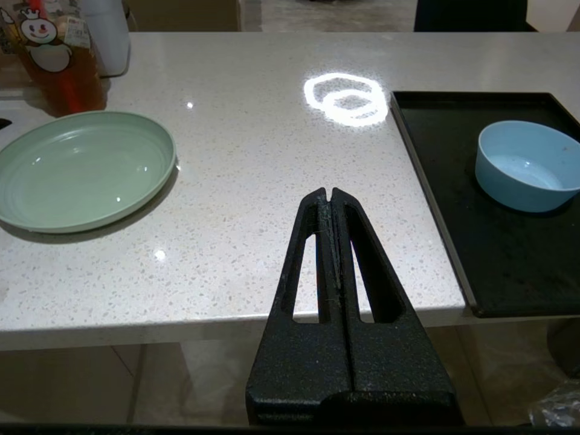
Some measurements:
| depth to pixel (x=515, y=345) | 49 in |
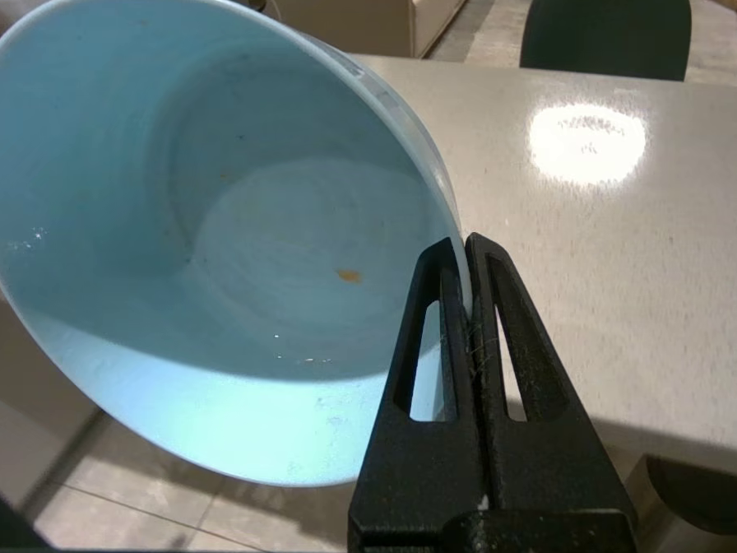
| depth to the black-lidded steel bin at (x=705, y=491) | 33 in |
